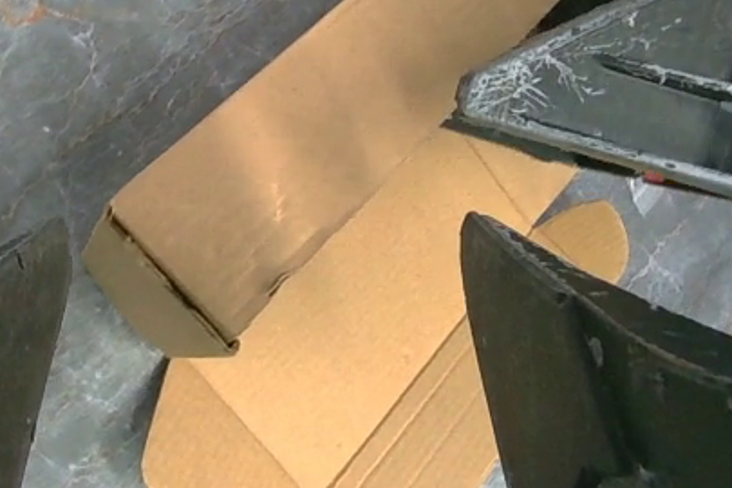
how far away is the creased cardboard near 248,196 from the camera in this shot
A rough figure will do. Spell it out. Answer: one hundred ninety-seven millimetres
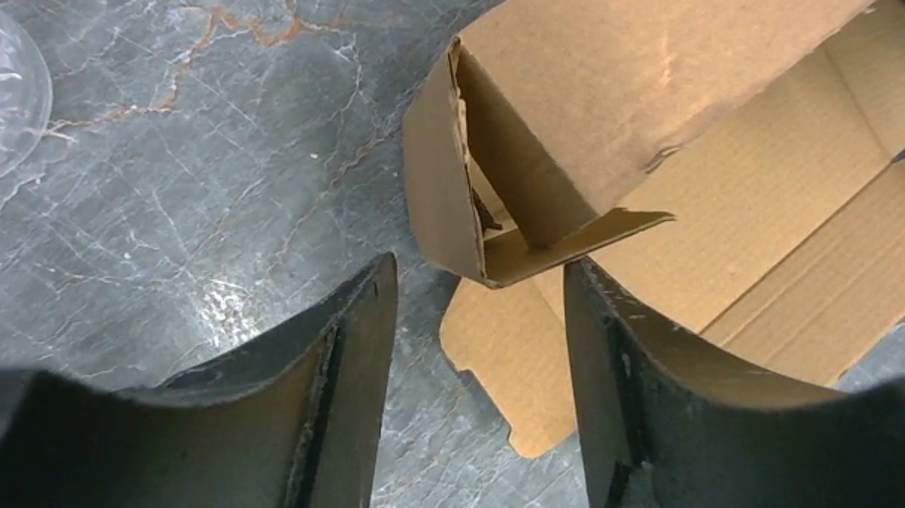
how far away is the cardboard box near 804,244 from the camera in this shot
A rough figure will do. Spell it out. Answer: two hundred fifty-two millimetres
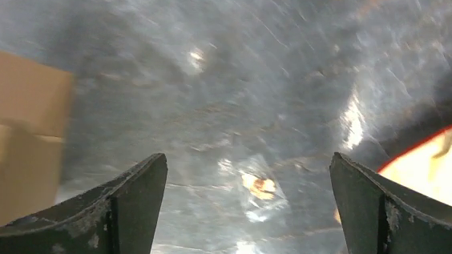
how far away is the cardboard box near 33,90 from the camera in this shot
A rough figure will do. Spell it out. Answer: one hundred eighty-eight millimetres
